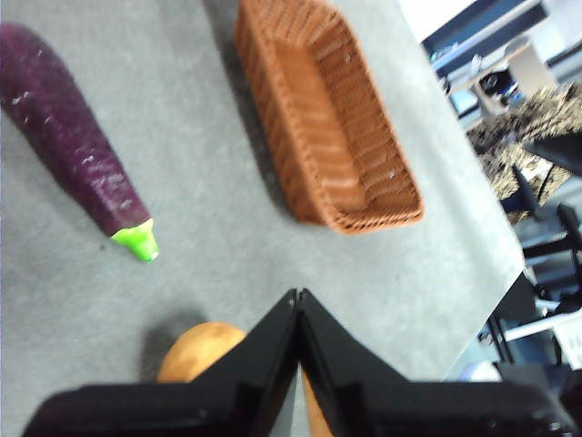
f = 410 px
depth from camera for the surface at <97, 31>
(in cm) Tell me briefly.

33 cm from the camera.

depth from camera for the surface at <7, 98>
(in cm) Tell me briefly.

25 cm from the camera.

depth from camera for the surface at <43, 189>
(in cm) Tell me briefly.

26 cm from the camera.

depth from camera for the surface at <369, 294>
(in cm) Tell me briefly.

45 cm from the camera.

depth from camera for the surface at <476, 224>
(in cm) Tell me briefly.

75 cm from the camera.

depth from camera for the surface at <209, 32>
(in cm) Tell me briefly.

43 cm from the camera.

Depth of the surface at <161, 31> from the viewer (cm)? Answer in a sentence.

Its depth is about 38 cm.

